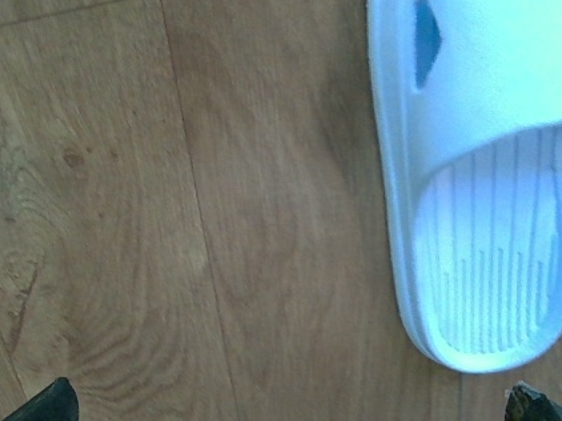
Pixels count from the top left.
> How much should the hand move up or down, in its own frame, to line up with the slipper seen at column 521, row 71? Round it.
up by 2 inches
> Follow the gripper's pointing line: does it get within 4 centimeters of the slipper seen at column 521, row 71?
no
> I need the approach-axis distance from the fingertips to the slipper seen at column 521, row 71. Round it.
4 inches
